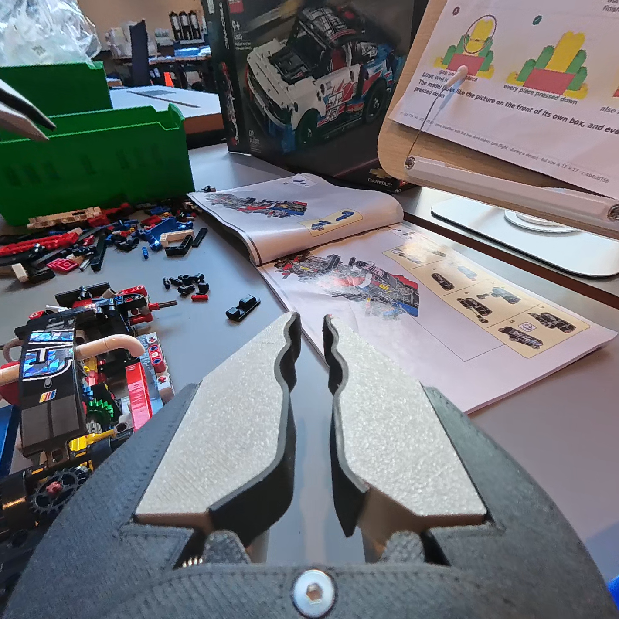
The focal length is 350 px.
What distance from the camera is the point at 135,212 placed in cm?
54.7

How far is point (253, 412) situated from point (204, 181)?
636 millimetres

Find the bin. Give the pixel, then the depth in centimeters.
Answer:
(76, 160), 50.9 centimeters

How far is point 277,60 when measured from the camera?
0.620 metres

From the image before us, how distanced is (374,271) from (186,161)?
1.224 feet

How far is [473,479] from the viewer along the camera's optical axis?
0.067 m

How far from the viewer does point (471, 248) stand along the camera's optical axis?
389mm

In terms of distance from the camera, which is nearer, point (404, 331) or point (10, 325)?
point (404, 331)

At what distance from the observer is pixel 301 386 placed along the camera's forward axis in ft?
0.781

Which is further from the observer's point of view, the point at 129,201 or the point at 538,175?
the point at 129,201

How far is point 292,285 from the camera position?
338 millimetres

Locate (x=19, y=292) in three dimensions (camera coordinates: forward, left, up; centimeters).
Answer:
(37.0, 29.9, 1.4)

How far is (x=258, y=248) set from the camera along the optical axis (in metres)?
0.370

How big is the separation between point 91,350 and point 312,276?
20.7cm

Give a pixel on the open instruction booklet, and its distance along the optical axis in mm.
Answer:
(392, 297), 315 mm

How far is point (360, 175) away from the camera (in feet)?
1.900

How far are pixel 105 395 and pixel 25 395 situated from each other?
5.0cm

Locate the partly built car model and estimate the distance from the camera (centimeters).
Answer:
(76, 387), 16.1 centimeters

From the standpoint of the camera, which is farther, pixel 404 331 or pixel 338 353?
pixel 404 331

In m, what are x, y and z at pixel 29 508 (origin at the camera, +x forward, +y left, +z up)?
(0.127, 0.108, -0.077)
